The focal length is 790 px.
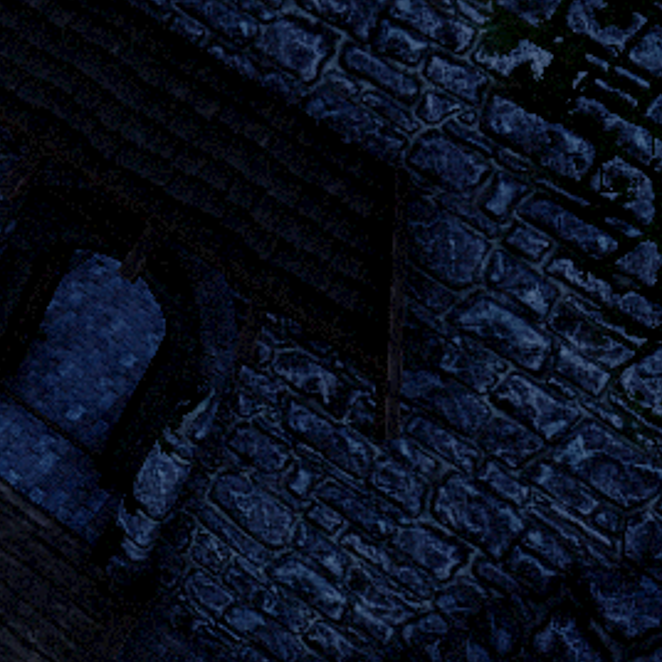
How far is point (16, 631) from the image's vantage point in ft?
27.0

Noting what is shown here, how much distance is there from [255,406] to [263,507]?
1.14 m

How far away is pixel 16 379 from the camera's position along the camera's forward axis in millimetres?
10479

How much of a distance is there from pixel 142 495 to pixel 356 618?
2503mm

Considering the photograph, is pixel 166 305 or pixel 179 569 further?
pixel 179 569

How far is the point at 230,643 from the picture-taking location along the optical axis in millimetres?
9515

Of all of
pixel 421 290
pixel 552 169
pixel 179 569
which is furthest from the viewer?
pixel 179 569

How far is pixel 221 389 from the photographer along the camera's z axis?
810 cm

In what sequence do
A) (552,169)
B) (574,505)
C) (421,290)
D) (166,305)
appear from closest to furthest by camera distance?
1. (552,169)
2. (421,290)
3. (574,505)
4. (166,305)

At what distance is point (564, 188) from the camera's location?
21.6 feet

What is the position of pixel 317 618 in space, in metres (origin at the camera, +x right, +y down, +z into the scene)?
(-0.20, 2.84, 9.06)

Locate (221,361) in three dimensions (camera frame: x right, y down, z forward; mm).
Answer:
(-1098, 252, 7909)

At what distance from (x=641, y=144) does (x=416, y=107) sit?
69.2 inches

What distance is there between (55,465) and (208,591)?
2.36m

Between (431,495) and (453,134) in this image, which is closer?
(453,134)

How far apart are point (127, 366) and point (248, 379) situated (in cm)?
439

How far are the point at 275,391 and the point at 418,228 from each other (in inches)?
87.9

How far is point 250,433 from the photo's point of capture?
8325 mm

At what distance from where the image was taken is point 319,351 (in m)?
7.75

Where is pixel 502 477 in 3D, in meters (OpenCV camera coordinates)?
(1.51, 1.23, 7.85)

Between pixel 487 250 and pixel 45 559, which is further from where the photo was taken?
pixel 45 559

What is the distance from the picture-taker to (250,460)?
27.8ft

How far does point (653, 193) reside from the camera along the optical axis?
254 inches
